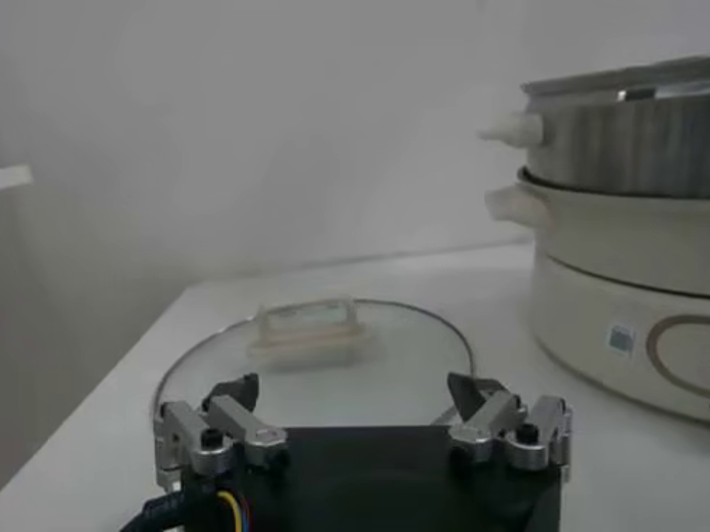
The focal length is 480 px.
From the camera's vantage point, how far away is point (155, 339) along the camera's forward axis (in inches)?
21.77

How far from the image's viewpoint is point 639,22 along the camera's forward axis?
63.3 centimetres

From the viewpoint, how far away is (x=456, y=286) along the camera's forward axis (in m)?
0.59

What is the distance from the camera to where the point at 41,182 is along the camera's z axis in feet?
2.26

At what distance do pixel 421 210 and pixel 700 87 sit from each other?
456 mm

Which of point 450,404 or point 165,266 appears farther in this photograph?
point 165,266

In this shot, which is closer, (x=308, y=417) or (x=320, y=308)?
(x=308, y=417)

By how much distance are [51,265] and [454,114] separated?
2.157 feet

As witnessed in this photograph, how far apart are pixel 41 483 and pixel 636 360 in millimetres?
422

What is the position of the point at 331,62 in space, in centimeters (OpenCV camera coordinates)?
(-3.2, -27.1, 64.0)

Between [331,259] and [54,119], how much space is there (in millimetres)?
450

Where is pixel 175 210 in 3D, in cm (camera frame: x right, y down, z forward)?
(-27.0, -8.4, 70.4)

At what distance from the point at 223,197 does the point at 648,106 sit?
555 mm

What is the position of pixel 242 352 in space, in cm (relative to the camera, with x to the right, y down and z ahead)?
(-11.8, 9.0, 49.1)

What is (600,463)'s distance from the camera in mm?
292

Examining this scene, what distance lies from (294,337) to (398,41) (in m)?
0.42

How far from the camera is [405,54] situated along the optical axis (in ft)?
2.09

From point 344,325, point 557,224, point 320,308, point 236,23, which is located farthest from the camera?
point 236,23

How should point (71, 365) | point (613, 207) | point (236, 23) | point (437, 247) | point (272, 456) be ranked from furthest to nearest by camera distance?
point (71, 365) > point (437, 247) > point (236, 23) > point (613, 207) > point (272, 456)

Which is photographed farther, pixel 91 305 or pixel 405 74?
pixel 91 305

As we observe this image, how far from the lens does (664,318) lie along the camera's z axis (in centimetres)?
29.6

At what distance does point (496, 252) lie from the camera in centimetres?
69.1

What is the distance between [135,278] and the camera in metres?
0.74
